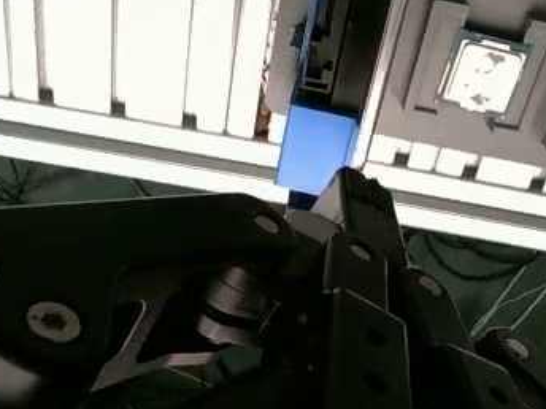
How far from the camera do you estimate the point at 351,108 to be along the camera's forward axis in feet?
0.597

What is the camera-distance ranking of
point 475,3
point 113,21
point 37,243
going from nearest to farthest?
1. point 37,243
2. point 475,3
3. point 113,21

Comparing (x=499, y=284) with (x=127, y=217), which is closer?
(x=127, y=217)

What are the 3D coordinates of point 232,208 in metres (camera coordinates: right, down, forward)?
(-0.007, 0.001, 0.116)

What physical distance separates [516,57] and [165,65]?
0.587ft

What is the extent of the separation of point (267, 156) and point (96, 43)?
10.8cm

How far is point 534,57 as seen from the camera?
1.005 feet

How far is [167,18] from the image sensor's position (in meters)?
0.332

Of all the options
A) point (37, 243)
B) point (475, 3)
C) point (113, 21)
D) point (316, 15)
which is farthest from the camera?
point (113, 21)

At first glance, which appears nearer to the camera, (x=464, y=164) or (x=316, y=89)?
(x=316, y=89)

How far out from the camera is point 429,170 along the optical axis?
359mm

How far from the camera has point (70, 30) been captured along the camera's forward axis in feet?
1.115

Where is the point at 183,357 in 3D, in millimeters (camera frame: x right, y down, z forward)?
(-16, 27, 110)

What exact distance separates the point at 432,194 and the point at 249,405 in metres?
0.306

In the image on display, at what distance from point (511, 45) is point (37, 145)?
0.859ft

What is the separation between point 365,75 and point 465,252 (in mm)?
1253

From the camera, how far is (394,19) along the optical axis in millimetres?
173

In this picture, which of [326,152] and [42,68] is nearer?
[326,152]

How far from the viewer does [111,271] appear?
8.7cm

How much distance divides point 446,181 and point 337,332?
0.286 m

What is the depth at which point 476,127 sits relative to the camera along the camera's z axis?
330 mm

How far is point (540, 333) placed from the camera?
4.760ft

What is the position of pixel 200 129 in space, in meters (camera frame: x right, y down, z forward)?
(-0.040, -0.042, 0.359)
